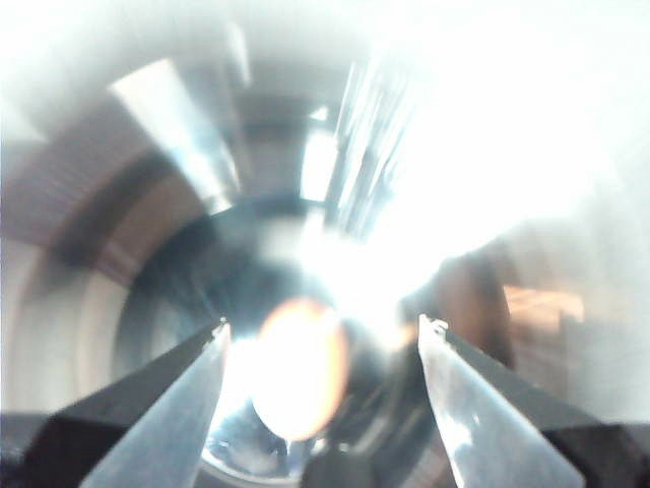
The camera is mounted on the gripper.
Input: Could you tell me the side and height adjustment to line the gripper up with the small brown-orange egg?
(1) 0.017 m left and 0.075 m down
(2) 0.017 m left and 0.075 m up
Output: (1)
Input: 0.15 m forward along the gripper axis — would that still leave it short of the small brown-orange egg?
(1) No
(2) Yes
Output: (1)
